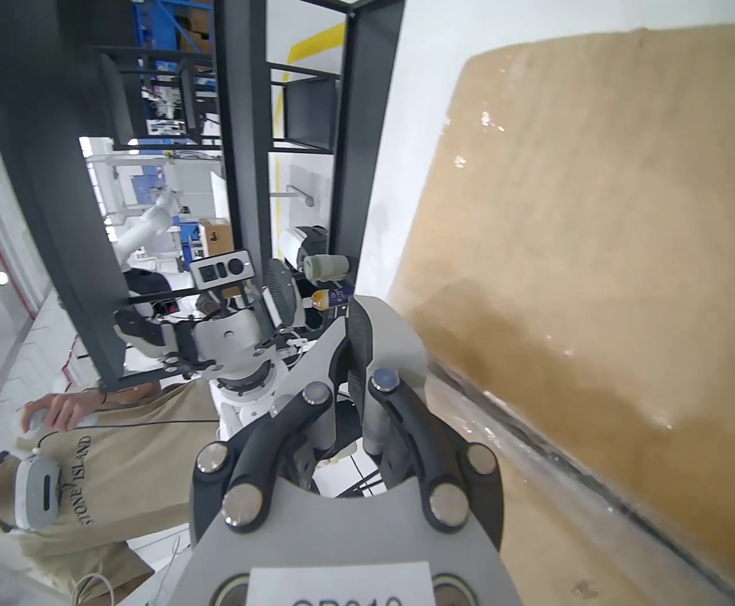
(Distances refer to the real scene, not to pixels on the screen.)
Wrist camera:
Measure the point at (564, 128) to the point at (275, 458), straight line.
120 millimeters
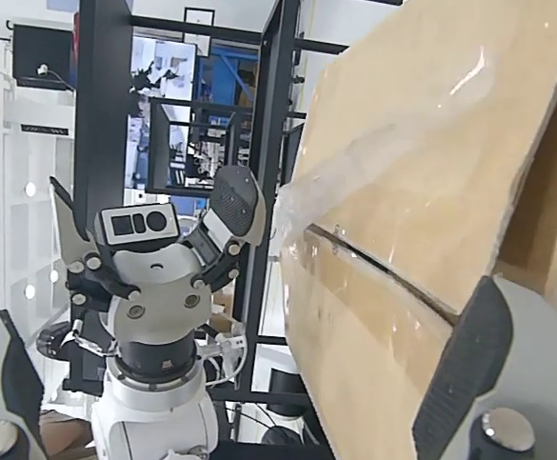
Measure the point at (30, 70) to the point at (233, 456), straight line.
3084 millimeters
